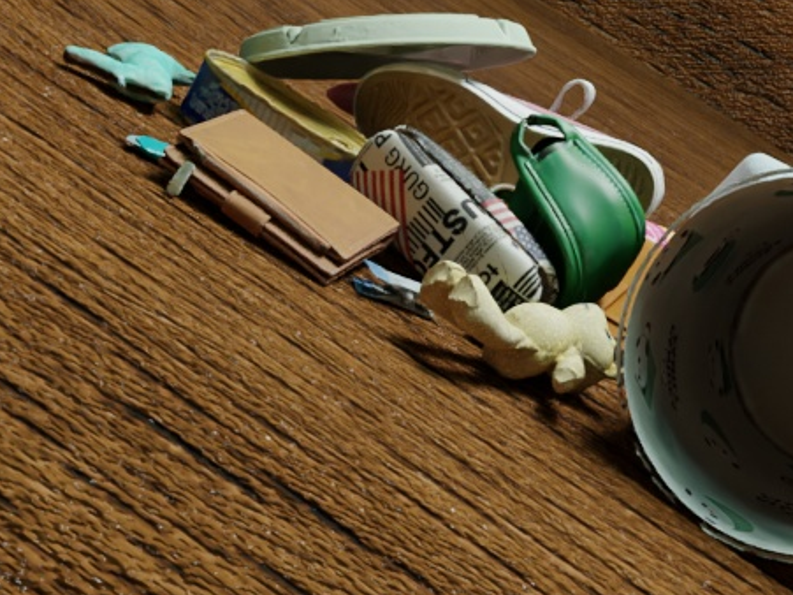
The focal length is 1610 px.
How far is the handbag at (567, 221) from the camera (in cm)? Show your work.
Edge pixels: (530, 114), (613, 289)
Real span: about 13.3 cm
Span in the image = sqrt((613 - 530)^2 + (289 - 114)^2) = 194 px
Distance = focal length * real span / span in the image = 1610 * 13.3 / 194 = 110.4 cm
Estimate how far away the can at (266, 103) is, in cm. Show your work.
Edge pixels: (191, 82), (363, 143)
Real span: about 12.8 cm
Span in the image = sqrt((363 - 191)^2 + (143 - 82)^2) = 182 px
Distance = focal length * real span / span in the image = 1610 * 12.8 / 182 = 113.2 cm
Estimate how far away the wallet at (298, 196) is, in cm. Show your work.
Edge pixels: (178, 133), (380, 251)
Real span: about 14.6 cm
Span in the image = sqrt((380 - 178)^2 + (251 - 133)^2) = 234 px
Distance = focal length * real span / span in the image = 1610 * 14.6 / 234 = 100.5 cm
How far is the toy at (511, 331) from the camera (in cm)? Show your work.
Edge pixels: (419, 298), (614, 356)
Real span: about 12.5 cm
Span in the image = sqrt((614 - 419)^2 + (356 - 298)^2) = 203 px
Distance = focal length * real span / span in the image = 1610 * 12.5 / 203 = 99.1 cm
